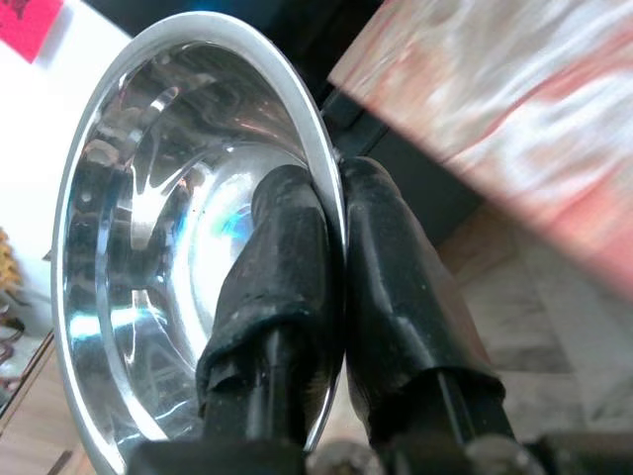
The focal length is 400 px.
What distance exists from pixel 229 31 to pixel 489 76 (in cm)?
28.2

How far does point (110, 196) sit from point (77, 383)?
2.88 inches

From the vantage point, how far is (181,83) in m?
0.134

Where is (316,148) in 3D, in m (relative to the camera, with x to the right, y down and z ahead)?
(0.000, -0.016, 0.078)

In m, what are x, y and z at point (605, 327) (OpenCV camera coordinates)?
(0.579, 0.187, 0.793)

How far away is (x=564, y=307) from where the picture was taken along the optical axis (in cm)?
84.1

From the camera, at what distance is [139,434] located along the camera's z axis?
14.0 cm

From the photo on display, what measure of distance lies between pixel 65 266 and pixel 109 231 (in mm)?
22

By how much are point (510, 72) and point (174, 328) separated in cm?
28.7

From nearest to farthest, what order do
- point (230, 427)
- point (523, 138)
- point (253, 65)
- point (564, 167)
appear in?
point (230, 427) < point (253, 65) < point (564, 167) < point (523, 138)

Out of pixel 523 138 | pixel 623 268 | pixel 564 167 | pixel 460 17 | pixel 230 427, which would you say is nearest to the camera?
pixel 230 427

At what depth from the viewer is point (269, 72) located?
0.088 metres

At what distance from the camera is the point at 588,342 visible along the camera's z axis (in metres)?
0.808

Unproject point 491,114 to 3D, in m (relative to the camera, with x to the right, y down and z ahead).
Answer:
(0.126, -0.085, 0.286)

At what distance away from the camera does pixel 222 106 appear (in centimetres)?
13.6

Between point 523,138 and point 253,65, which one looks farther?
point 523,138

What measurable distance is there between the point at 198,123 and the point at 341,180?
0.088m

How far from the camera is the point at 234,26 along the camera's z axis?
0.096m

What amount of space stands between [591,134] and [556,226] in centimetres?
5.5

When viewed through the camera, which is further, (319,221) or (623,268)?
(623,268)

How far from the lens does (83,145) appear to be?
0.498ft

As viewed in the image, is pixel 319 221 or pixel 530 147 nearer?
pixel 319 221

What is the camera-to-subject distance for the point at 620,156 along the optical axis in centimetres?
18.2
